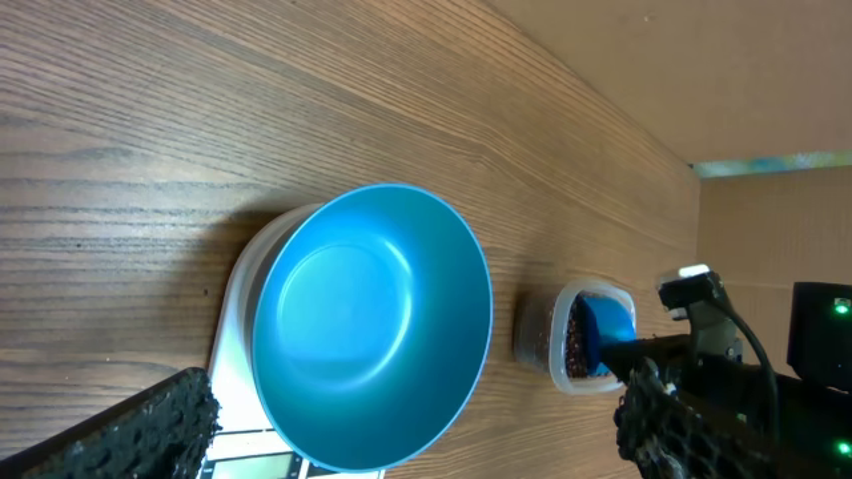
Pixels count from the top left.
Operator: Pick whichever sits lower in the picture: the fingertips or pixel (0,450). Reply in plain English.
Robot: In the picture, pixel (0,450) appears lower than the fingertips.
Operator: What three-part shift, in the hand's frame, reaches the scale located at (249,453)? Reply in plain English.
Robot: Roughly 4.6 inches to the left, 6.9 inches down and 4.7 inches forward.
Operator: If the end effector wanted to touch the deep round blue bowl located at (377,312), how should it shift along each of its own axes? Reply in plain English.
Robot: In the gripper's own frame, the offset from the fingertips to the deep round blue bowl located at (377,312) is 1.4 inches to the left, 4.5 inches down and 7.5 inches forward.
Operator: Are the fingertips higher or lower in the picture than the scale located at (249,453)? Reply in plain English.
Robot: The fingertips are higher in the picture.
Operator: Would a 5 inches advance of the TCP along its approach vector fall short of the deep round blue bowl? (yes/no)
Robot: yes
